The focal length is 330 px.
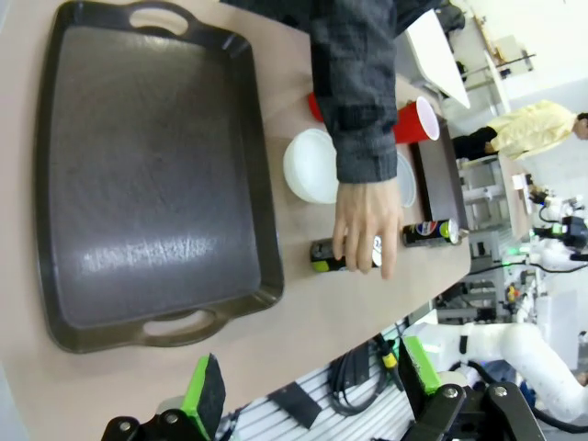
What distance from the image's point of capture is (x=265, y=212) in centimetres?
43.6

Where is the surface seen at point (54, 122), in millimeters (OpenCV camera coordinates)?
(-241, -109, 274)

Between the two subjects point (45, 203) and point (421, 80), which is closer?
point (45, 203)

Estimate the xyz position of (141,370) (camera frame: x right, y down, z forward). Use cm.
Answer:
(-15.7, 15.3, 31.1)

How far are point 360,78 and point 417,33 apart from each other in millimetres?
917

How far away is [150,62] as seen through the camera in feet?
1.168

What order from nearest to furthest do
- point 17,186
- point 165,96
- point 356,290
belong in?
1. point 17,186
2. point 165,96
3. point 356,290

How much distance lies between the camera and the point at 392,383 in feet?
2.721

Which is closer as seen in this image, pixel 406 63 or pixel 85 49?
pixel 85 49

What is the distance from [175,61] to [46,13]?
189mm

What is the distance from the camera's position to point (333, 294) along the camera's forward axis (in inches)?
20.68

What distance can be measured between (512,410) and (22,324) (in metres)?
0.355

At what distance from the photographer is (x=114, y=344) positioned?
0.284 meters

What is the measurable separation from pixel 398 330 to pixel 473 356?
234mm

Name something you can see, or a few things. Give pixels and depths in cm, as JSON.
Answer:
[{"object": "blue can", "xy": [322, 258], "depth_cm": 48.0}]

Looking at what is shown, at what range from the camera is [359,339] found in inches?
21.65

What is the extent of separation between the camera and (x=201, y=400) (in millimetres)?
101

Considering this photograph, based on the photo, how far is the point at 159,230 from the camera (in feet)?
1.154
